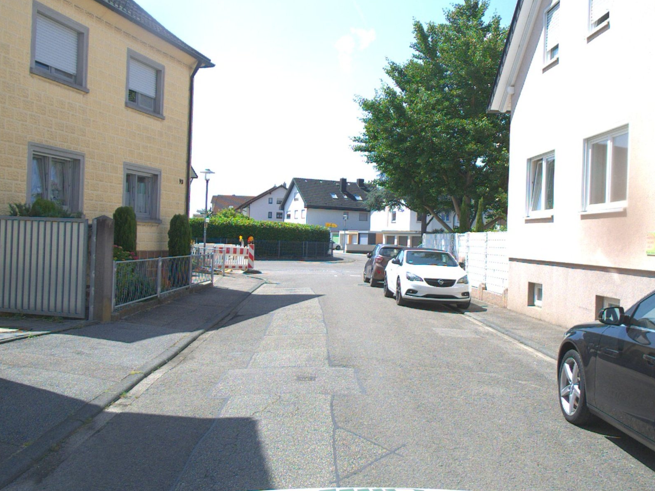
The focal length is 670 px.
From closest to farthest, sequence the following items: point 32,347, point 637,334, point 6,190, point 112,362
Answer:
1. point 637,334
2. point 112,362
3. point 32,347
4. point 6,190

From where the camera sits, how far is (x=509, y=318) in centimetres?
1484

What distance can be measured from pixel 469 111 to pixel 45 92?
16.2 metres

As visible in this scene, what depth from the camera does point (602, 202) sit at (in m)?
12.5

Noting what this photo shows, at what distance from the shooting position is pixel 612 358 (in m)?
5.31

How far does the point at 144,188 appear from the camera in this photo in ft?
63.4

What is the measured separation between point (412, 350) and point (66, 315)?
19.7ft

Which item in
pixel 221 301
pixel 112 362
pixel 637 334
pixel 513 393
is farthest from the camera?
pixel 221 301

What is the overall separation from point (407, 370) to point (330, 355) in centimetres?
127

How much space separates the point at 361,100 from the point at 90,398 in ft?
67.2

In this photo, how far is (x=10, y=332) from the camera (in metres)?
9.71

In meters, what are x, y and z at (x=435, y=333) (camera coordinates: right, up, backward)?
(1.90, -1.47, -11.70)

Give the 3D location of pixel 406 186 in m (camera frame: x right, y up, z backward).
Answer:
(3.35, 2.39, -28.46)

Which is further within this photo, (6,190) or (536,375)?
(6,190)

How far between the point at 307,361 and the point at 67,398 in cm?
312

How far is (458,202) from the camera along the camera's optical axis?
27.7m

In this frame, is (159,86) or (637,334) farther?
(159,86)

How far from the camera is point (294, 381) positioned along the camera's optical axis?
286 inches

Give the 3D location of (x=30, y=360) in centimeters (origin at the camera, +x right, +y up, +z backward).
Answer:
(-344, -127, -780)

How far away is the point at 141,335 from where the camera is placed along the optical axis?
1020 cm

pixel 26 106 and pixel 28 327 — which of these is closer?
pixel 28 327

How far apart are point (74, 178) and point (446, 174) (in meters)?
15.1

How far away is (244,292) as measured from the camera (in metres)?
19.5
